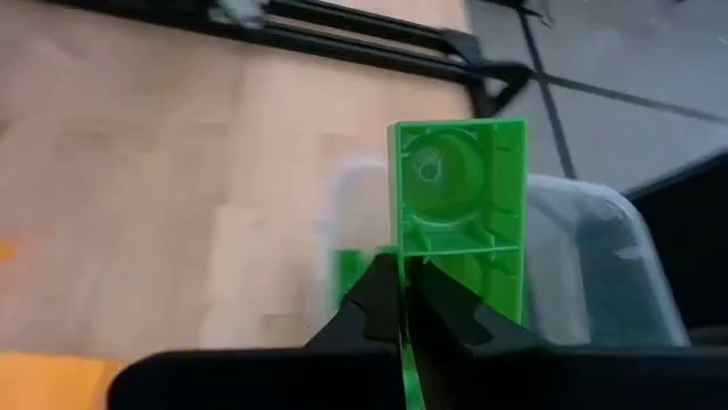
<question>Determine the distance from point 34,187 to the green block at 460,195.</question>
<answer>about 0.355 m</answer>
<question>Could you tell me how far apart point 664,334 and point 355,345 really are?</question>
<answer>about 0.296 m</answer>
<question>Guess how far the green block at 460,195 is from the lens.</question>
<answer>about 0.109 m</answer>
<question>For this image, determine the depth of point 163,108.</question>
<answer>about 0.362 m</answer>
